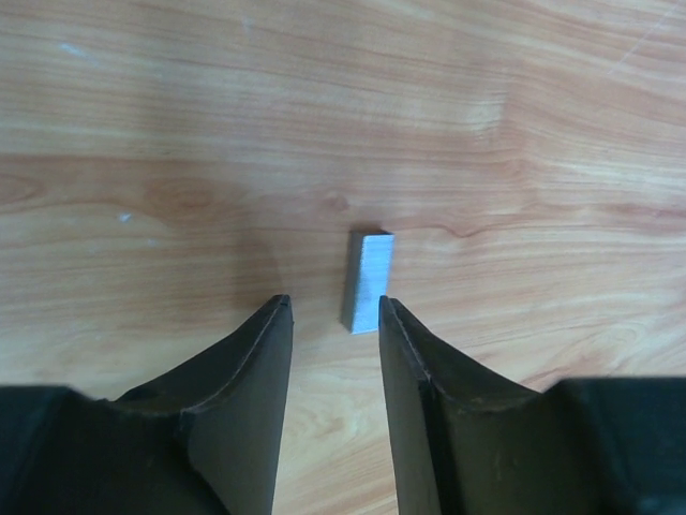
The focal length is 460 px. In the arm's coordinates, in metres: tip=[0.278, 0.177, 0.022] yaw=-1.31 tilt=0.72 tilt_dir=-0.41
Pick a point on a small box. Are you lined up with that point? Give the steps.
Small box: at (370, 241)
Going straight down, the gripper lands at: (308, 300)
Offset right in the image ≈ 0.022 m
Offset up in the image ≈ 0.019 m
Image right, in the arm's axes = (cos(yaw), sin(yaw)) = (cos(-1.31), sin(-1.31)) = (0.258, -0.966)
Image up, in the arm's axes = (-sin(yaw), cos(yaw)) = (0.966, 0.258)
Move = offset right · image right + offset up · image up = 0.022 · (0.258, -0.966) + 0.019 · (0.966, 0.258) = (0.024, -0.016) m
Target = tip + move = (0.278, 0.177) + (0.024, -0.016) = (0.302, 0.161) m
Distance to move = √(0.024² + (-0.016)²) = 0.029 m
Lined up (within 0.02 m)? 0.029 ≥ 0.02, so no
